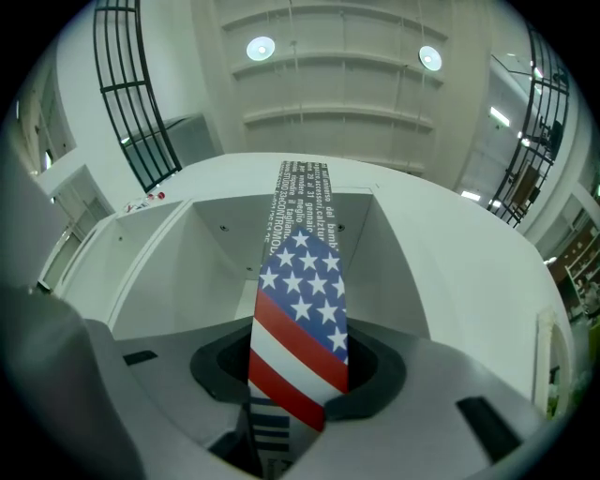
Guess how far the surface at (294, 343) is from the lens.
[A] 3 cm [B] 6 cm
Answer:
B
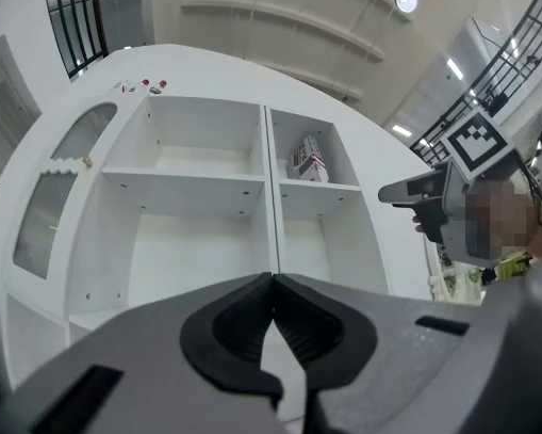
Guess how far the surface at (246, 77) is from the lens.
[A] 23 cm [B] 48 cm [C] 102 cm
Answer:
C
